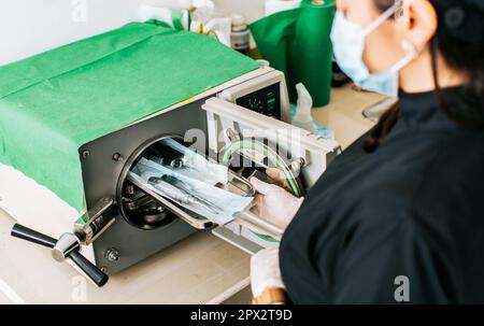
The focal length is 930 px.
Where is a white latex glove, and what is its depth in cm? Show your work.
Pixel: (274, 203)
Edge pixels: (251, 182), (293, 217)
Apparent size = √((293 − 251)² + (217 − 182)²) = 55 px
Actual size ≈ 10.5 cm
Distance from the camera = focal length × actual size / apparent size = 930 × 10.5 / 55 = 177.5 cm
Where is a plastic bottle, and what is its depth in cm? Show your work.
Pixel: (303, 110)
Edge pixels: (302, 84), (304, 129)
Apparent size = √((304 − 302)² + (129 − 84)²) = 45 px
Actual size ≈ 10.5 cm
Distance from the camera = focal length × actual size / apparent size = 930 × 10.5 / 45 = 217.0 cm
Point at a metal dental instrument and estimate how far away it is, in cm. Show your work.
Pixel: (181, 194)
Edge pixels: (148, 180), (219, 212)
Apparent size = √((219 − 148)² + (212 − 180)²) = 78 px
Actual size ≈ 15.2 cm
Distance from the camera = focal length × actual size / apparent size = 930 × 15.2 / 78 = 181.2 cm
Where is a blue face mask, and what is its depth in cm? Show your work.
Pixel: (355, 53)
Edge pixels: (335, 16), (397, 95)
Apparent size = √((397 − 335)² + (95 − 16)²) = 100 px
Actual size ≈ 15.8 cm
Distance from the camera = focal length × actual size / apparent size = 930 × 15.8 / 100 = 146.9 cm
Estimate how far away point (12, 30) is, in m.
2.10
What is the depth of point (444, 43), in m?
1.34
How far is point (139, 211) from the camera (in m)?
1.92
